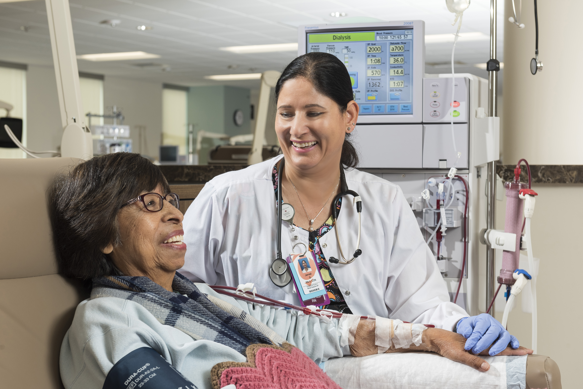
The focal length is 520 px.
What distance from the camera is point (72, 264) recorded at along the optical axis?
112 centimetres

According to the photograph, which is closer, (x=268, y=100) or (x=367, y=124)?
(x=367, y=124)

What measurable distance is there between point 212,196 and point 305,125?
37 centimetres

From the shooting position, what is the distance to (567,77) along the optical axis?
2.63 metres

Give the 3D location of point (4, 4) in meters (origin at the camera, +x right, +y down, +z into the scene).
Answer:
(-3.50, -2.32, 6.39)

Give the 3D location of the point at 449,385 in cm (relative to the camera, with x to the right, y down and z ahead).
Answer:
(38, 46, 125)

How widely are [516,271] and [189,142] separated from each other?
10777 mm

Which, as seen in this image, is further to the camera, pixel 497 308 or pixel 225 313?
pixel 497 308

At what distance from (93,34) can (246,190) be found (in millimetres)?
7158

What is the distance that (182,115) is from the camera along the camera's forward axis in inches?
533

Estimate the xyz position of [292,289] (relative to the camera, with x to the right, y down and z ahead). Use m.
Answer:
(0.00, 0.28, 1.56)

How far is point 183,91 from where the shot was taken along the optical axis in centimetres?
1352

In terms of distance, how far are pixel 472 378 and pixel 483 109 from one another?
1.08 metres

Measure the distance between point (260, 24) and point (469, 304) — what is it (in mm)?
6128

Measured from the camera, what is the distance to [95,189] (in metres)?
1.11

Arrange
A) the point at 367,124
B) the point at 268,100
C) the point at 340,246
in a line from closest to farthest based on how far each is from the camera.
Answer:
1. the point at 340,246
2. the point at 367,124
3. the point at 268,100

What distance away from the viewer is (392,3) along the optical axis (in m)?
6.04

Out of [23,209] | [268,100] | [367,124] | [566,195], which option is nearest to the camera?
[23,209]

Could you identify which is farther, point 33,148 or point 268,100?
point 33,148

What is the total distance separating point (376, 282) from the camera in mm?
1575

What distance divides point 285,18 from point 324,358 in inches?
243

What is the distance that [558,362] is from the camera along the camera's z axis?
255 cm

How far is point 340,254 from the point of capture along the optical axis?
5.19 ft
